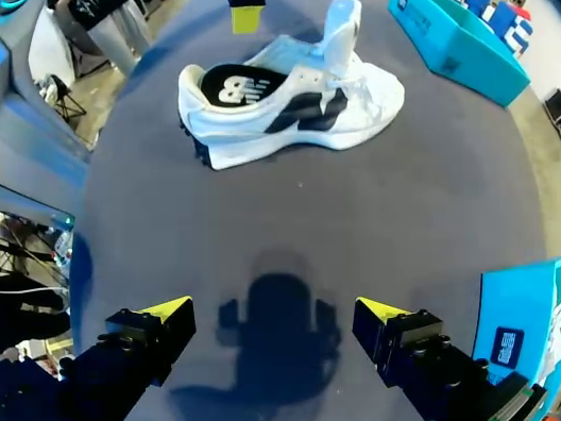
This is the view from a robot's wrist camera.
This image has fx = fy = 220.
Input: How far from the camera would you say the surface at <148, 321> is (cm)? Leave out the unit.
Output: 6.6
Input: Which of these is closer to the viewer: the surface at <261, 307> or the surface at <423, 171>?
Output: surface at <261, 307>
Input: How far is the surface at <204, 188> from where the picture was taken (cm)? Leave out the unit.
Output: 26.1
